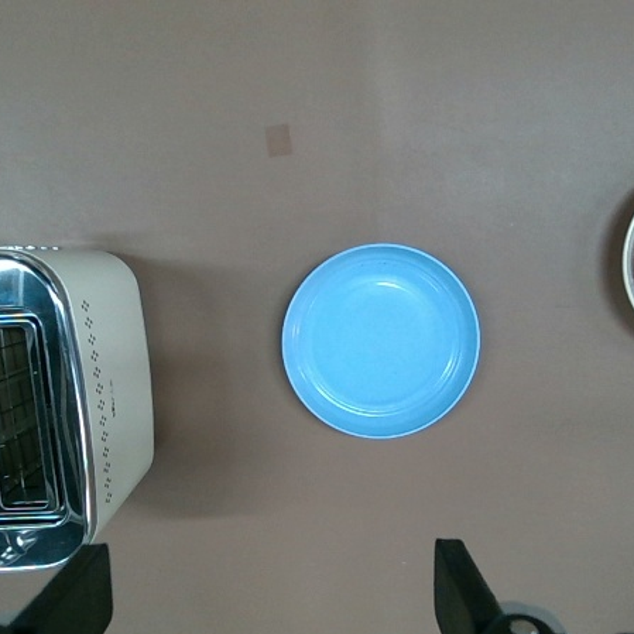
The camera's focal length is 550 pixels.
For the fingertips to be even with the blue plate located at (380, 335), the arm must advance 16 inches.
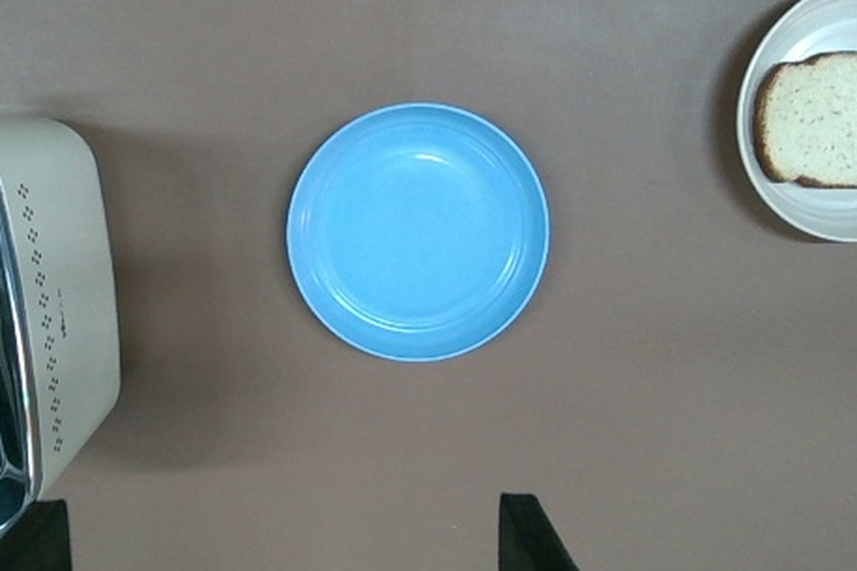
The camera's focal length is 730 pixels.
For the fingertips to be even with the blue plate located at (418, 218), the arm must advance 16 inches.
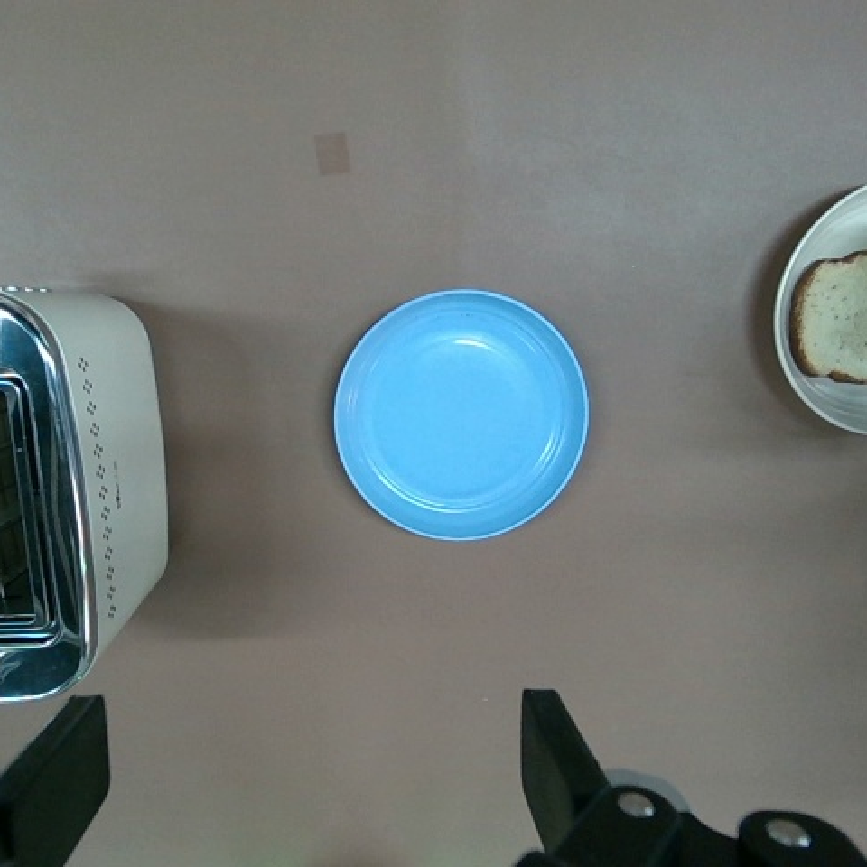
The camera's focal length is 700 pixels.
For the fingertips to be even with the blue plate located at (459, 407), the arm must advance 16 inches.
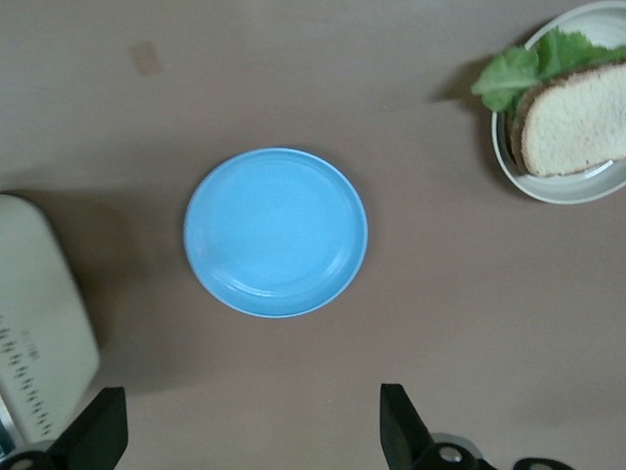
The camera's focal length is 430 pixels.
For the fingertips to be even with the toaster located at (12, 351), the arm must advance 8 inches.
